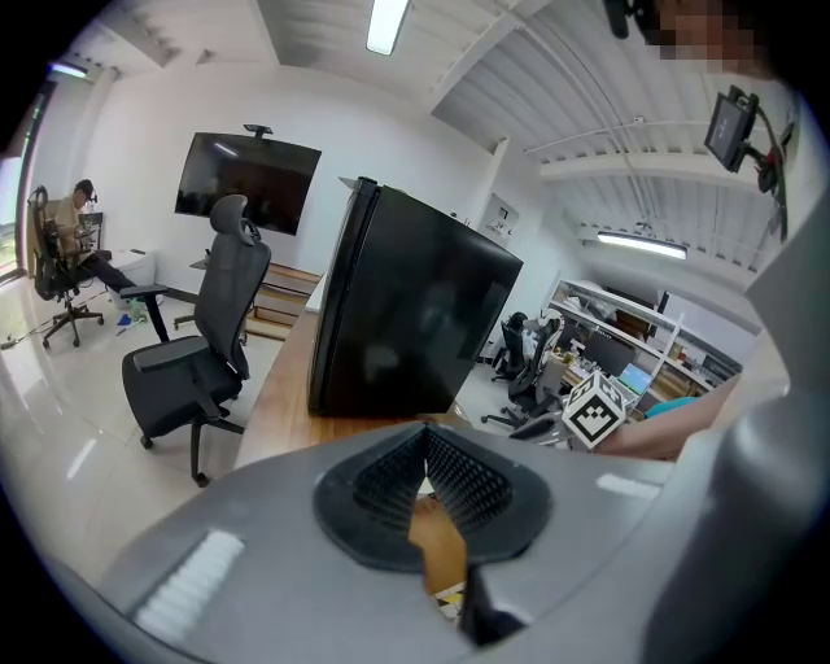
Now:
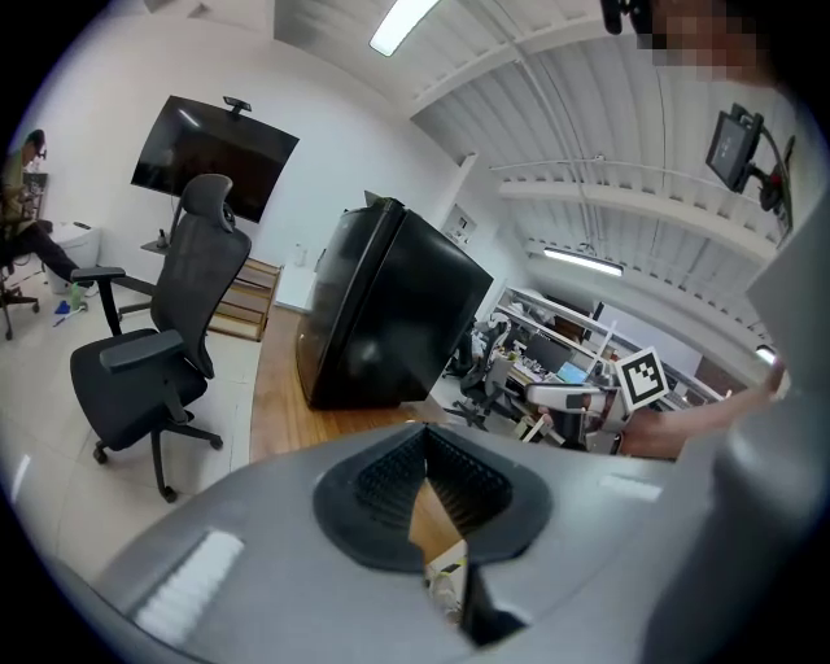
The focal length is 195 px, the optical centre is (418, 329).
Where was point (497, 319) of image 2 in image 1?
[548, 316]
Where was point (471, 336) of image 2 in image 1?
[522, 336]
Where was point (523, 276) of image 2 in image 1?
[578, 267]
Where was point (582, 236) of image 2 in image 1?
[638, 215]
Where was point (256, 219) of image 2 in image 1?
[292, 232]
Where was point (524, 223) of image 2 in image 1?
[572, 208]
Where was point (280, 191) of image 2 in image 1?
[315, 203]
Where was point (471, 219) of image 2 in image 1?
[513, 209]
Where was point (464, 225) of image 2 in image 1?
[506, 215]
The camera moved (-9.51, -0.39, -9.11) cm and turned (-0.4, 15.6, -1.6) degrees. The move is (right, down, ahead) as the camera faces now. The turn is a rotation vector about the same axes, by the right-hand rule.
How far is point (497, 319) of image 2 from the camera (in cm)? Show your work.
Match in image 1: (548, 316)
Lens distortion: too large to triangulate
Depth ≈ 171.1 cm
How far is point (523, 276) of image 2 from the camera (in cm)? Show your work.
Match in image 1: (578, 267)
Lens distortion: too large to triangulate
Depth ≈ 378.3 cm
